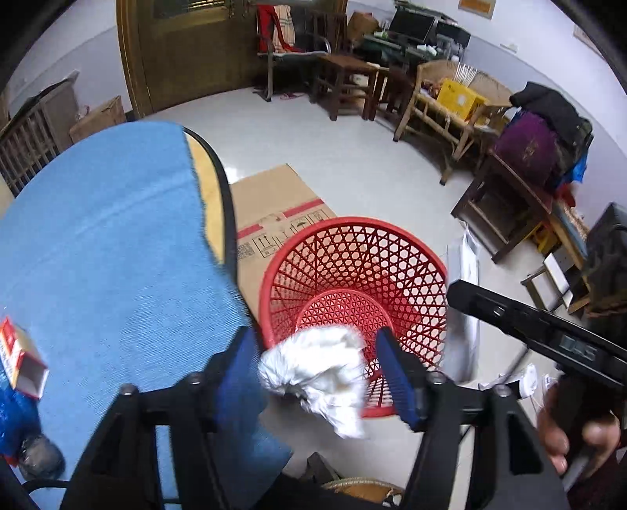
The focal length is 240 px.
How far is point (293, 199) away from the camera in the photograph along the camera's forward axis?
0.503 metres

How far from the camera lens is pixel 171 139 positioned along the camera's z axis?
12.22 inches

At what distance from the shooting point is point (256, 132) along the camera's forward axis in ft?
4.797

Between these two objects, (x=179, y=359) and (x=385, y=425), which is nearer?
(x=179, y=359)

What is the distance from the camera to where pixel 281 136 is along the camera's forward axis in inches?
56.58

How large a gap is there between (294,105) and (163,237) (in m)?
2.028

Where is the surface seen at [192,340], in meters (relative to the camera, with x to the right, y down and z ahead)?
(-0.095, 0.057, 0.170)

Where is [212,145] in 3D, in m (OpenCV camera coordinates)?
(-0.668, -0.840, 1.372)

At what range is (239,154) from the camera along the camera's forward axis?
132.9 cm

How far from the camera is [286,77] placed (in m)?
1.970

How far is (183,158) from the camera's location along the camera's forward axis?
0.277m

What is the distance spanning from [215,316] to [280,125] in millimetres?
1736

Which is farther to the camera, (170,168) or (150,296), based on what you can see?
(170,168)

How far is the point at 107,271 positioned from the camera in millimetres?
188

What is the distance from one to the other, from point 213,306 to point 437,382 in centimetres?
16.8

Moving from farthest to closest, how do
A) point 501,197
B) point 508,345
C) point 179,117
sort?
point 179,117 → point 501,197 → point 508,345

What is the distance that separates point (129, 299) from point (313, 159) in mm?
1350
